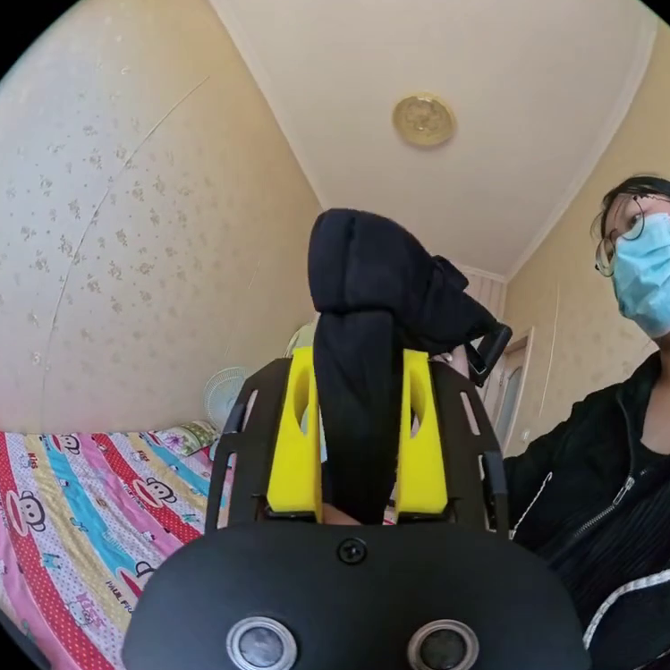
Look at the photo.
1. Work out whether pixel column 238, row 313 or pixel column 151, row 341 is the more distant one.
pixel column 238, row 313
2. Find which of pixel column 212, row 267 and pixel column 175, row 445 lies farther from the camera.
pixel column 212, row 267
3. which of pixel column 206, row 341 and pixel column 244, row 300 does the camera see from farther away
pixel column 244, row 300
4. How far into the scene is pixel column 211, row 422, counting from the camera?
2.45 m
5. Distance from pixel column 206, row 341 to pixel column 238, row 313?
0.50 m
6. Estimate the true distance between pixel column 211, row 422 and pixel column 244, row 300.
1.37 m
